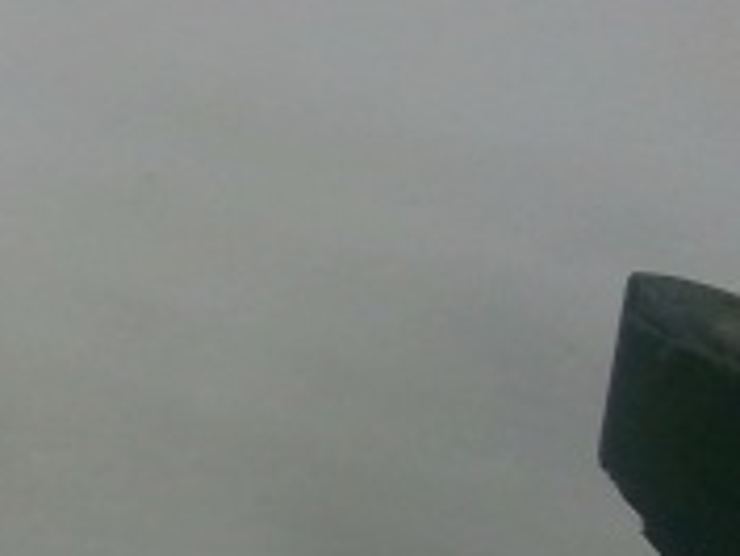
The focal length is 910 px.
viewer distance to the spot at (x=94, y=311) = 15.5 cm
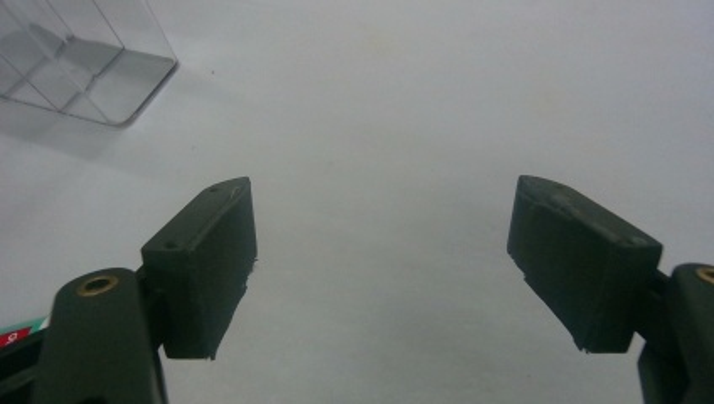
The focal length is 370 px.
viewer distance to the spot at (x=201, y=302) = 6.9 cm
